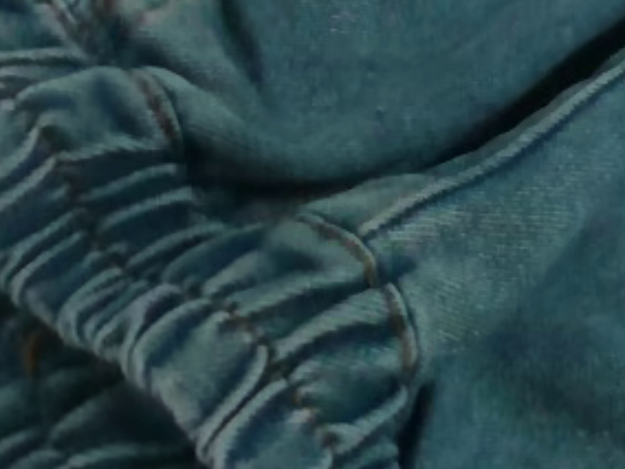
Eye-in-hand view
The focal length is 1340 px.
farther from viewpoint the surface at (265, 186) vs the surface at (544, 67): the surface at (544, 67)
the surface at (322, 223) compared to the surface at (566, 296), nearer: the surface at (322, 223)
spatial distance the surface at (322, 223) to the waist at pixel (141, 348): 40 mm
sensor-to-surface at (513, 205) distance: 241 mm
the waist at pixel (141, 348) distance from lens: 197 mm
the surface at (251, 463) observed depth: 194 mm
